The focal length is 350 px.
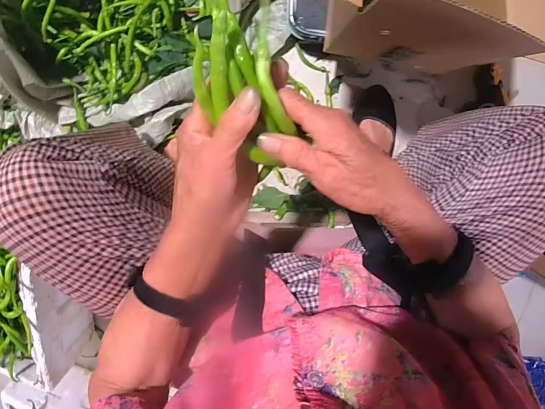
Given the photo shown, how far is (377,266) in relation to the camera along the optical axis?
1.089 ft

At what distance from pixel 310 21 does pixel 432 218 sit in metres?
0.413

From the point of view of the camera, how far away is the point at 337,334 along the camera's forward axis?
280mm

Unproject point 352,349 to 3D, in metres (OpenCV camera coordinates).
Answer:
(0.068, 0.118, 0.266)

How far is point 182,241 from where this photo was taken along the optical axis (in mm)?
270

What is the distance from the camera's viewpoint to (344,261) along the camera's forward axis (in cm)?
42.1

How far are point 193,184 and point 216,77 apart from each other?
81mm

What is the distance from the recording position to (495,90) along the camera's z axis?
0.603m

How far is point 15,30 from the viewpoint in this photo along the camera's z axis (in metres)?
0.481

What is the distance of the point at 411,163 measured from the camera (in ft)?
1.551

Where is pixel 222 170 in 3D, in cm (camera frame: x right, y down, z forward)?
(-3.6, -2.5, 25.2)

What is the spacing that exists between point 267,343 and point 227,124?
0.184m

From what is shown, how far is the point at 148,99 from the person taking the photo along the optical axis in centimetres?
57.6

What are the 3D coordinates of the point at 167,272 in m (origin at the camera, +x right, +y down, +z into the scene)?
(-0.086, 0.057, 0.279)

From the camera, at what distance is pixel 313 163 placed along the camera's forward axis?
0.253 meters
